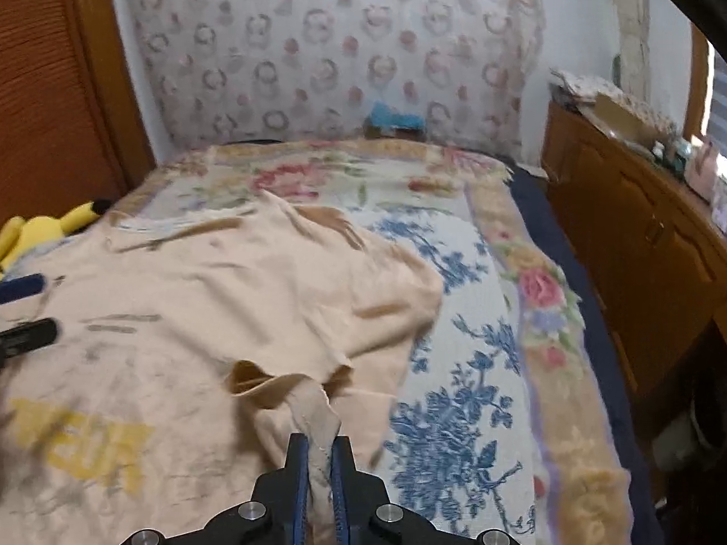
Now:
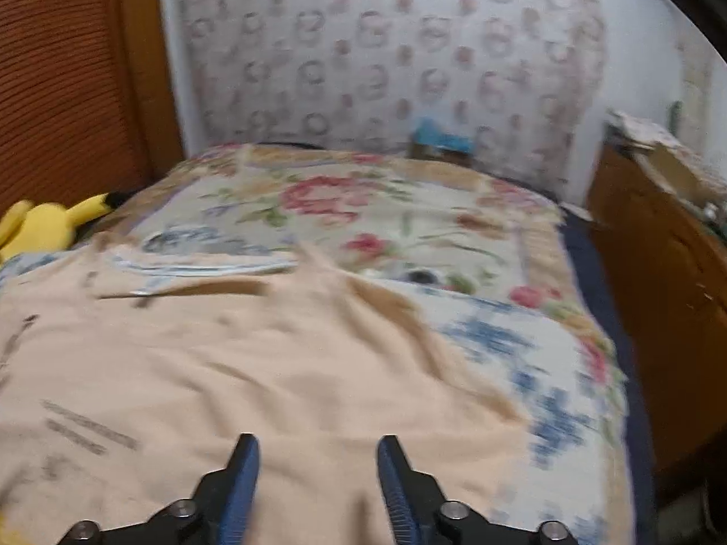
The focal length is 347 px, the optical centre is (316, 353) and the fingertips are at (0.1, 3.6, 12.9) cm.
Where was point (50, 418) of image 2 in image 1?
[89, 324]
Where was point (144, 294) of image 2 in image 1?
[152, 241]
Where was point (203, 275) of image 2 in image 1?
[195, 222]
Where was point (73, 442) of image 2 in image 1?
[109, 333]
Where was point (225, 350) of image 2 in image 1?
[217, 257]
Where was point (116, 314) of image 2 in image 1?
[132, 257]
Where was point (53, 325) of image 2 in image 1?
[80, 276]
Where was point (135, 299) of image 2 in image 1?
[146, 247]
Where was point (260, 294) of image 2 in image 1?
[238, 226]
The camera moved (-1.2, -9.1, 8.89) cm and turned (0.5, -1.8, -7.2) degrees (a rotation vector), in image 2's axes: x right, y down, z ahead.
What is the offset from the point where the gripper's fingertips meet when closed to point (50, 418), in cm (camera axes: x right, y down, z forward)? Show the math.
Same point in image 1: (89, 324)
Lens distortion: too large to triangulate
Depth by eye ≈ 18.2 cm
Right of the camera ≈ -18.1 cm
Down from the camera ≈ 4.4 cm
Offset = (right, down, depth) − fingertips = (-18.1, 4.4, 18.2) − (0.1, 3.6, 12.9) = (-18.2, 0.8, 5.3) cm
Between the fingers? no
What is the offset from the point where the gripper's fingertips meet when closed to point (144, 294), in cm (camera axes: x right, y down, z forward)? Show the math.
Same point in image 1: (152, 241)
Lens distortion: too large to triangulate
Depth by eye ≈ 25.1 cm
Right of the camera ≈ -13.8 cm
Down from the camera ≈ -4.7 cm
Offset = (right, down, depth) − fingertips = (-13.8, -4.7, 25.1) − (0.1, 3.6, 12.9) = (-13.9, -8.3, 12.2) cm
Between the fingers? no
